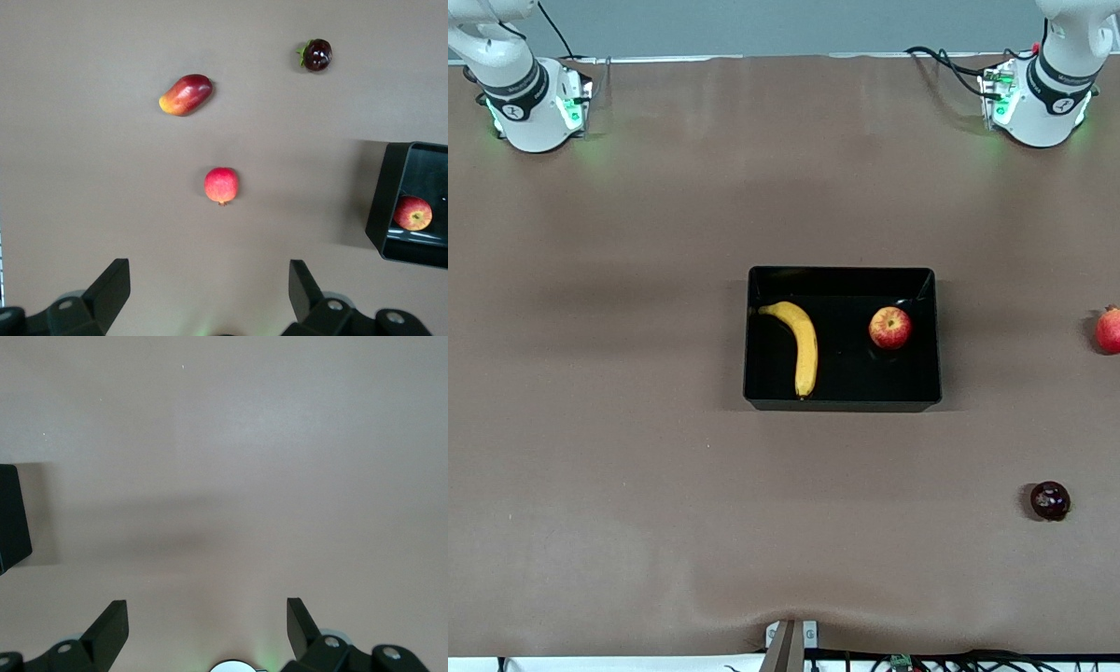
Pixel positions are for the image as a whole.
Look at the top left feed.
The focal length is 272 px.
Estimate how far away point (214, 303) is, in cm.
71.5
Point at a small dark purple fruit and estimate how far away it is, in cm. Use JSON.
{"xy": [317, 54], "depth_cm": 53.1}
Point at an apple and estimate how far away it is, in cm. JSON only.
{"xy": [412, 212], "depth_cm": 55.6}
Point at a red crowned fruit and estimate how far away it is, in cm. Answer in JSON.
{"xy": [221, 185], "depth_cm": 58.3}
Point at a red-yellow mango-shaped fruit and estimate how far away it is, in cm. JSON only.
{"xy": [185, 94], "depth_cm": 56.6}
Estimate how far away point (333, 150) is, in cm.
61.2
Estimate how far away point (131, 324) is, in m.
0.75
